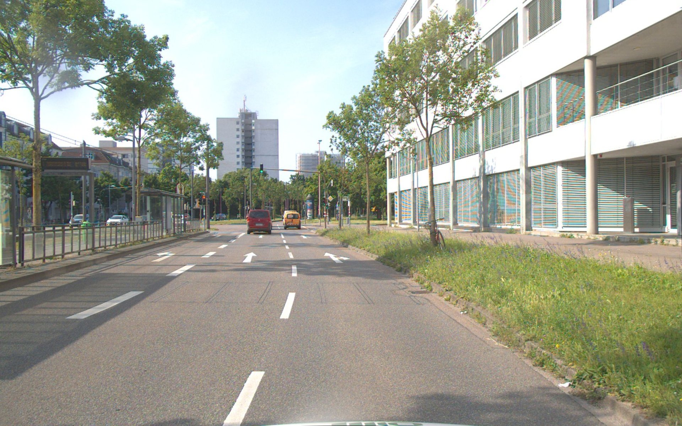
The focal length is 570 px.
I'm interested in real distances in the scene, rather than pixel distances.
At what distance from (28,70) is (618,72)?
2068 centimetres

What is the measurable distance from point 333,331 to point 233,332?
1318mm

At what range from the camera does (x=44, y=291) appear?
36.9 ft

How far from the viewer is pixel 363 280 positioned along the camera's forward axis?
45.3 feet

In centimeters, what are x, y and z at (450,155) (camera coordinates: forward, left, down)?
(3745, -680, -337)

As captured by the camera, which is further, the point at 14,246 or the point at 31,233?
the point at 31,233

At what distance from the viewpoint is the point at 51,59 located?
16.1 metres

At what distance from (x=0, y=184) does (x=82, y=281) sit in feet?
10.4

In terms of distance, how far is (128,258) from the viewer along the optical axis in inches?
761

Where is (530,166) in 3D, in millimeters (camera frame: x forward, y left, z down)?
(26451, -8467, -1909)

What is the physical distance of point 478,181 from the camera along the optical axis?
33445 millimetres

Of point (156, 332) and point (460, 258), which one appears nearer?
point (156, 332)

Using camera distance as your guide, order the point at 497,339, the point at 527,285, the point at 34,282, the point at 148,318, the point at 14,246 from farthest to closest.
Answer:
the point at 14,246 → the point at 34,282 → the point at 527,285 → the point at 148,318 → the point at 497,339

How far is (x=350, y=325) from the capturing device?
8.13 meters

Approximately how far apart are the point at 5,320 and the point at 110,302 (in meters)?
1.95

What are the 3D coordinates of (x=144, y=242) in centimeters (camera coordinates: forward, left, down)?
(2703, 951, 147)

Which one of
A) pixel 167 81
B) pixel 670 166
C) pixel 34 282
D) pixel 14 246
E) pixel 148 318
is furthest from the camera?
pixel 670 166

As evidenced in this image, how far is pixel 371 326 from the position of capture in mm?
8028

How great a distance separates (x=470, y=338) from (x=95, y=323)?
5176mm

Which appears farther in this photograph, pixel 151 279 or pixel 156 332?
pixel 151 279

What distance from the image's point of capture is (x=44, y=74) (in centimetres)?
1415

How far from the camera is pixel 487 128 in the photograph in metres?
31.7

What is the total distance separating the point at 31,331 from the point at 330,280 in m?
7.23
